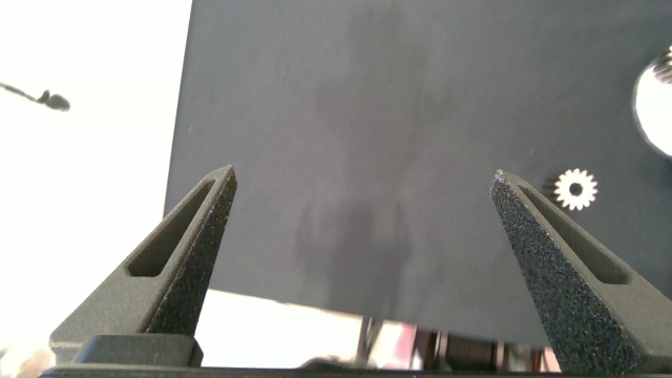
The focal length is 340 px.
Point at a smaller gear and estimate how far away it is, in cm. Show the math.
Pixel: (574, 184)
Opposite edges: (555, 189), (596, 189)
Apparent span = 596 - 555 = 41 px
Physical span ≈ 4.2 cm
Distance = focal length × physical span / apparent span = 340 × 4.2 / 41 = 34.8 cm
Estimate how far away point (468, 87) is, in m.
0.384
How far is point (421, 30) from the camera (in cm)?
38.7
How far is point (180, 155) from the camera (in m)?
0.403
